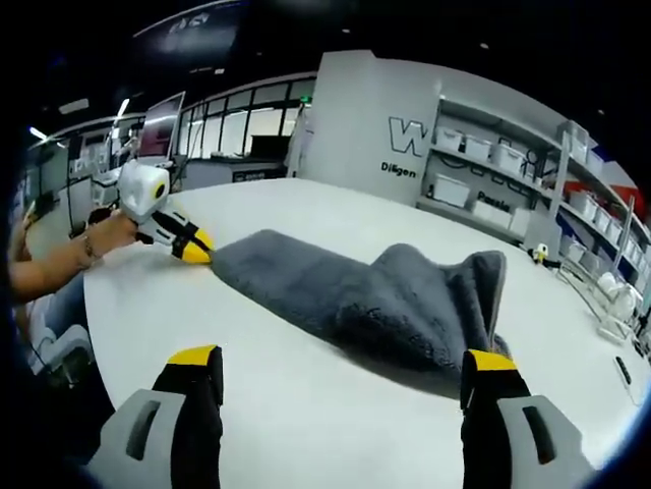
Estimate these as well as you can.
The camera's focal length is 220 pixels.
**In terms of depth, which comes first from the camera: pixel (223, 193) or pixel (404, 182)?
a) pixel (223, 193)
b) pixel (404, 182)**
a

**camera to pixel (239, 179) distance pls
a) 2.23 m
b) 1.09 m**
a

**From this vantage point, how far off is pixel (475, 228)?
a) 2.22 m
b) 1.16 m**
a

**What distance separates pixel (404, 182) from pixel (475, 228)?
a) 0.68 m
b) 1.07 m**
b

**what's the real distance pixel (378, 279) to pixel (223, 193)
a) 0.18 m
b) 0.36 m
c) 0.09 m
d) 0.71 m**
d

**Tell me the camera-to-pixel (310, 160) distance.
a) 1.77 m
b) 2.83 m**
b

